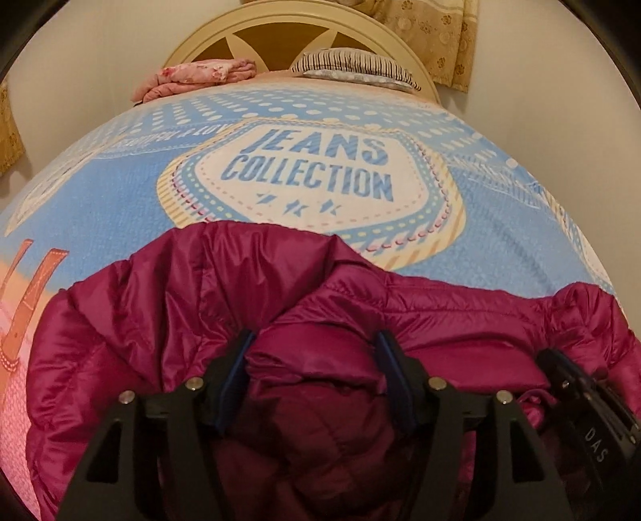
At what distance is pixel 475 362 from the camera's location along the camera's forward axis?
0.099 metres

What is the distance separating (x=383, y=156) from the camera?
0.860ft

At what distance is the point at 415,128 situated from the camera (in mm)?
389

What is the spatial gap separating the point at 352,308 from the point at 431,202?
16.5 centimetres

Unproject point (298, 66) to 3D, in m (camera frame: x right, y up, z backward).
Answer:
(-0.070, 0.975, -0.850)

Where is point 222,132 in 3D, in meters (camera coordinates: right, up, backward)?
(-0.135, 0.210, -0.306)

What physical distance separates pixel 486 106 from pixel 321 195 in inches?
69.26

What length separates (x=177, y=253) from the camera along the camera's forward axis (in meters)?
0.106

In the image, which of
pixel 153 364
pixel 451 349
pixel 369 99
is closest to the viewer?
pixel 153 364

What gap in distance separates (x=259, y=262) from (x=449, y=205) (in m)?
0.197

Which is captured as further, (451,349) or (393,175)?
(393,175)

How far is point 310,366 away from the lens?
88mm

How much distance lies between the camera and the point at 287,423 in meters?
0.076

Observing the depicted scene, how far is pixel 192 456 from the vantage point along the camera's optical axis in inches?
1.64

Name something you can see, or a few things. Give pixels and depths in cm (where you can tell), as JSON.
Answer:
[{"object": "cream headboard", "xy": [280, 24]}, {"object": "shiny magenta puffer jacket", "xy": [168, 304], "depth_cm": 9.9}, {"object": "blue sheet", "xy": [119, 192], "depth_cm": 20.5}, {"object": "folded pink blanket", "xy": [192, 78], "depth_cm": 70.6}, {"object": "striped pillow", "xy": [353, 66], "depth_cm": 83.1}]

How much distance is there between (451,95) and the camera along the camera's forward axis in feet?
3.503

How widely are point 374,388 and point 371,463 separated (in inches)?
1.25

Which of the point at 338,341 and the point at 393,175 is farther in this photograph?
the point at 393,175
